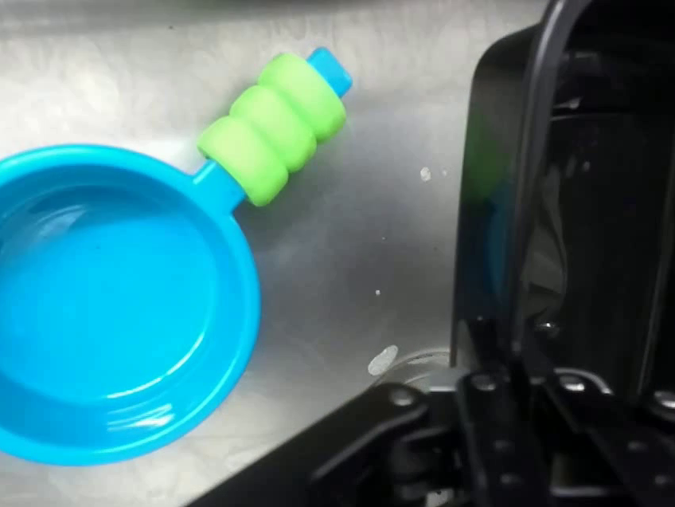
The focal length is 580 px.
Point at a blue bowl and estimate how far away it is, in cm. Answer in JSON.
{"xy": [77, 301], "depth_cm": 23.6}
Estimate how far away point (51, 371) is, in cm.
23.7
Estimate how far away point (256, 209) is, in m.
0.271
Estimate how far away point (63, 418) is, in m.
0.231
